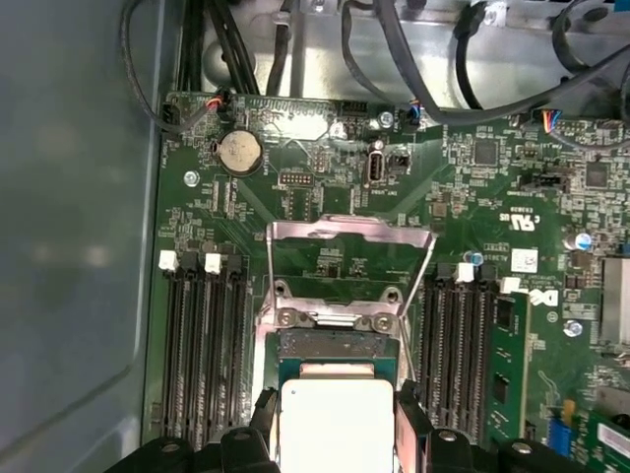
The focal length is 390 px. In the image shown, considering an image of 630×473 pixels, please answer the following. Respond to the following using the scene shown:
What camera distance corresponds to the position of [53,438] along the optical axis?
0.124 meters

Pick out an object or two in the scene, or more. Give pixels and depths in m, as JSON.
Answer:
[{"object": "cpu", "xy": [335, 436], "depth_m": 0.146}]

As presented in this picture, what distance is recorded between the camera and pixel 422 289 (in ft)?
0.633

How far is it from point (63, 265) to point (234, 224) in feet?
0.272

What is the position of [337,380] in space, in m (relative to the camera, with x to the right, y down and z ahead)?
(0.009, 0.052, 0.147)

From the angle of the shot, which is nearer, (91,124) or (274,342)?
(91,124)

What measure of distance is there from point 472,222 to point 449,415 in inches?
3.79

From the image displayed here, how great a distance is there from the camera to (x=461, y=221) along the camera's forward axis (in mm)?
196

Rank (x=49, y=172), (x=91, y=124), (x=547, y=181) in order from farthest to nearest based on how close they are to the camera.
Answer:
(x=547, y=181), (x=91, y=124), (x=49, y=172)

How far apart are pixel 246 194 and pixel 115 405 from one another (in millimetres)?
110

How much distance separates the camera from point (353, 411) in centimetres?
14.5

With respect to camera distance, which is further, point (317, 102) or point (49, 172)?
point (317, 102)

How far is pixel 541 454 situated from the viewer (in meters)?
0.099

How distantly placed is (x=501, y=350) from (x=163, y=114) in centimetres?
19.3

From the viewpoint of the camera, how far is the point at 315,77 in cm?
21.0

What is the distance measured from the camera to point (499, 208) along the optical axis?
19.6cm

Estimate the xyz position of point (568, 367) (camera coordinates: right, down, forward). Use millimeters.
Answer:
(129, 63, 195)

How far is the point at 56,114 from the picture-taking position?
0.372 ft
